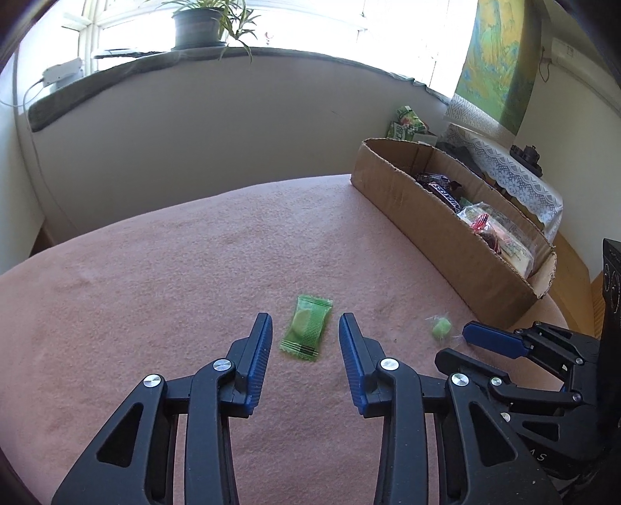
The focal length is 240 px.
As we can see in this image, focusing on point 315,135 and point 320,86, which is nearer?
point 320,86

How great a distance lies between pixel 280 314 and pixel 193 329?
0.062 m

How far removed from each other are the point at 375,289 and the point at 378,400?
0.129 meters

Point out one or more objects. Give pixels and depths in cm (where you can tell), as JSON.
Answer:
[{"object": "potted plant", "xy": [200, 23]}, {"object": "pink cloth", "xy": [155, 272], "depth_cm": 16.7}, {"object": "green flat snack packet", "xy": [306, 328], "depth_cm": 15.2}]

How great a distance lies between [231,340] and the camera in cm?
14.4

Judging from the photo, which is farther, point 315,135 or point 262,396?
point 315,135

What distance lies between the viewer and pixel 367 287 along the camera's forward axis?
18.7 centimetres

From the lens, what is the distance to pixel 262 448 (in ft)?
0.327

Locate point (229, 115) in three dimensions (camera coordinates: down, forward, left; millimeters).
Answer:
(-359, 503, 192)

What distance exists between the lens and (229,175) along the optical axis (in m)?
0.626

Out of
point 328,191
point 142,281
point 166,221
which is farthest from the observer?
point 328,191

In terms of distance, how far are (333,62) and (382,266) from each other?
0.641 metres

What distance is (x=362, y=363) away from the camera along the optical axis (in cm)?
7.9

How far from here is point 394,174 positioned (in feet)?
0.710

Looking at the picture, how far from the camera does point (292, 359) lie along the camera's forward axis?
14.1 cm

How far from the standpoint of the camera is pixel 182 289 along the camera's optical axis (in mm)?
162

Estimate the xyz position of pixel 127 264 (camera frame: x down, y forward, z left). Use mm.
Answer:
(5, 166, 155)

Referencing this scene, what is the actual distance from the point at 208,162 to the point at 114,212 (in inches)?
11.90
